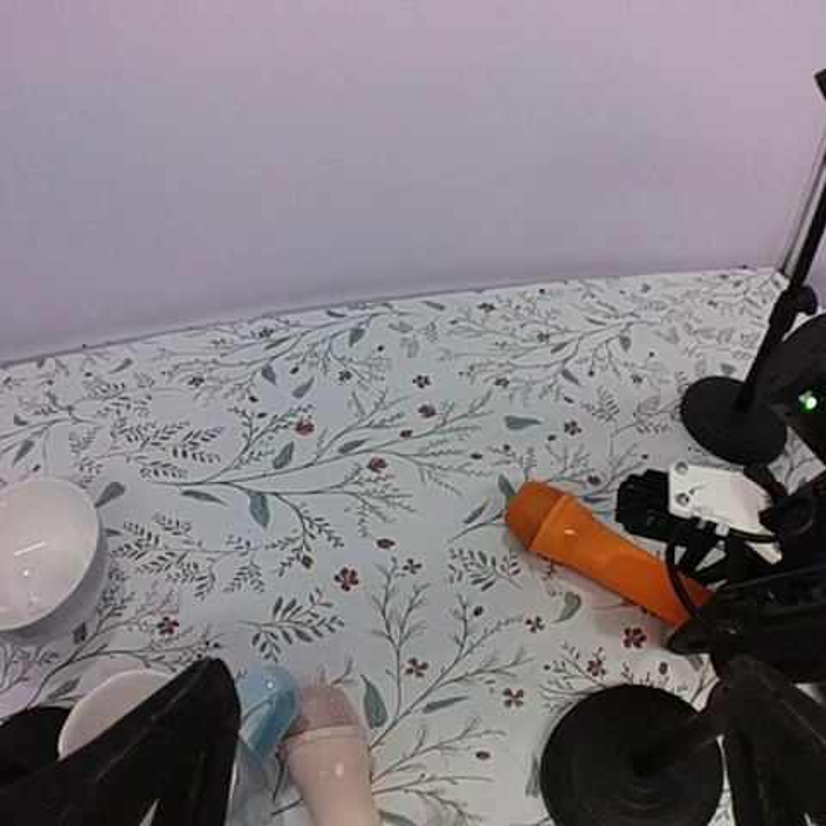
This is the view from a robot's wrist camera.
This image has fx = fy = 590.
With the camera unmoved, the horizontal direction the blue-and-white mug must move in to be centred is right.
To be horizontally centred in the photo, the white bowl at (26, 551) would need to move right.
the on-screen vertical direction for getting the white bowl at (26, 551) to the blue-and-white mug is down
